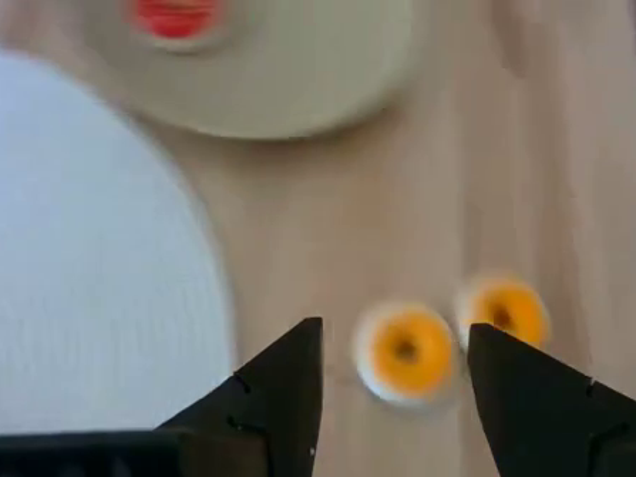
How far is the beige plate seen at (308,66) in front of your fingers, counting only the gripper's forward direction? [centimeters]
19.8
Quick one: lateral offset from the jaws to the beige plate seen at (308,66)? [centimeters] Count right as positive.
-4.2
I'd like to know the vertical offset, gripper frame, from my fingers' line to the beige plate seen at (308,66). [centimeters] Use signs: + is up.
7.0
